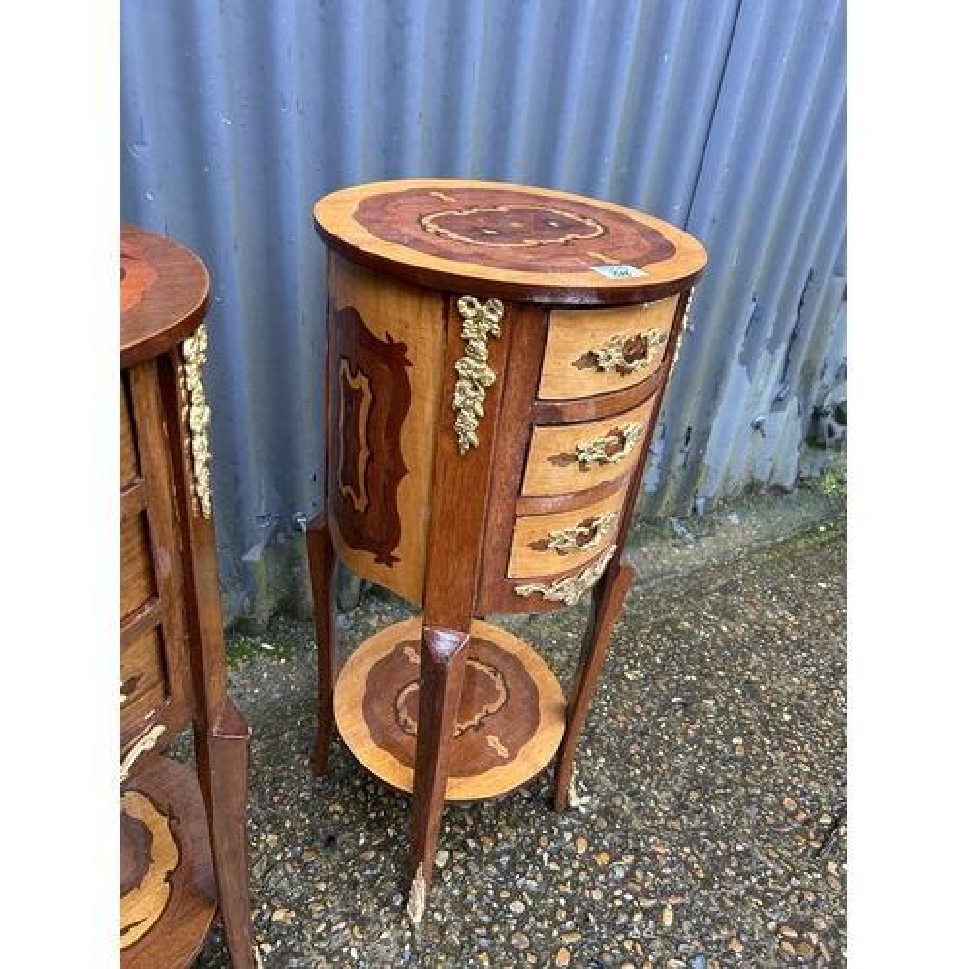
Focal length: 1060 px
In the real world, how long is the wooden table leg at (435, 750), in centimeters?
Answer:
Roughly 31.3 centimeters.
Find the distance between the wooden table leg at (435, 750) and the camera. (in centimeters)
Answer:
Roughly 115.4 centimeters.
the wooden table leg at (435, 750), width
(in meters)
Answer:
Roughly 0.033 meters.
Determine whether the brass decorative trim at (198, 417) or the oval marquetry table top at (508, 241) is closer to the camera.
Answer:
The brass decorative trim.
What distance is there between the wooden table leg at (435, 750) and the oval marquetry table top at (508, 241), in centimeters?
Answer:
Roughly 54.6 centimeters.
